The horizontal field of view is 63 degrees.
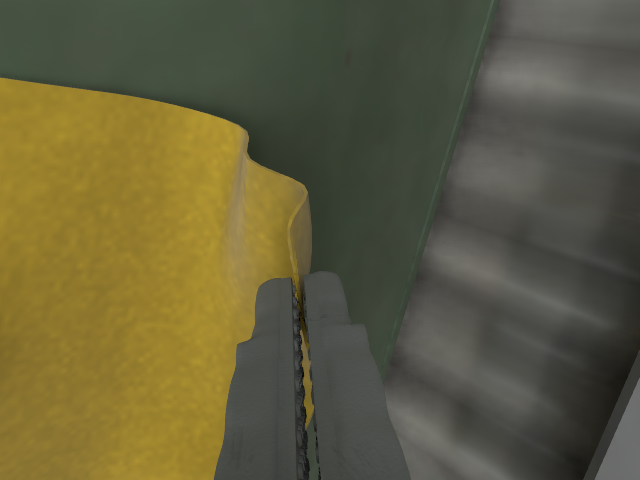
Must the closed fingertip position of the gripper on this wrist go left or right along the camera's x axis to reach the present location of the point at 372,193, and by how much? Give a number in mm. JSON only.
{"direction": "right", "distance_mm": 37}

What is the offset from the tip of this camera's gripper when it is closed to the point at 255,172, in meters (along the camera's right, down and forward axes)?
(-0.016, -0.041, 0.007)

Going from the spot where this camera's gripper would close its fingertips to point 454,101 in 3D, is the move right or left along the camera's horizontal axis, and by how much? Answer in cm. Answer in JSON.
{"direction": "right", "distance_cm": 9.4}

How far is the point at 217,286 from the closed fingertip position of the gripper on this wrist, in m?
0.061

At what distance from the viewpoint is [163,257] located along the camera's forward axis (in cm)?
20.5

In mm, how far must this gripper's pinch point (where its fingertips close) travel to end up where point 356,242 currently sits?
148

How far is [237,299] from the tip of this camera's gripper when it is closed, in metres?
0.054

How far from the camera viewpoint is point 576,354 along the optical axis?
350 mm

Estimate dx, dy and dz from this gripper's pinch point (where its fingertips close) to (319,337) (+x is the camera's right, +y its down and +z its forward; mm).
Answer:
(6, 5, -41)

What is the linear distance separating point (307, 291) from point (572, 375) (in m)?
0.274

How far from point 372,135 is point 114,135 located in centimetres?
15.1

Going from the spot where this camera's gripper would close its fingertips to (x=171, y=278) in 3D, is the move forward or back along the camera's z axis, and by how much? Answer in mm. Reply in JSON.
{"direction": "forward", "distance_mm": 43}

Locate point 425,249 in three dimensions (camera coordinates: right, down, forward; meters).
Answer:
(0.082, 0.007, 0.402)

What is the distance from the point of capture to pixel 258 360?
11.9cm

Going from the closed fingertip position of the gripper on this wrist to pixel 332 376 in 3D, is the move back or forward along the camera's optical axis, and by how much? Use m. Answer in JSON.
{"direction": "back", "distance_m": 0.059}

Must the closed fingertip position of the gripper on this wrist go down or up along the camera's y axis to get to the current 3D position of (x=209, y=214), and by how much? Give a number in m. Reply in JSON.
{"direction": "up", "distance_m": 0.029}

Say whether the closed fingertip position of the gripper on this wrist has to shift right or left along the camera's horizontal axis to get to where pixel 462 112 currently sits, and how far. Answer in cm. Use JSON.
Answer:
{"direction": "right", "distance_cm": 10.3}

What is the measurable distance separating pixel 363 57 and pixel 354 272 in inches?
5.02

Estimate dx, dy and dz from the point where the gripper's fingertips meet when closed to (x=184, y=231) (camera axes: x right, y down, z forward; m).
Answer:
(-0.048, -0.022, 0.039)

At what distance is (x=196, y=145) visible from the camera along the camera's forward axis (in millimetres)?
195
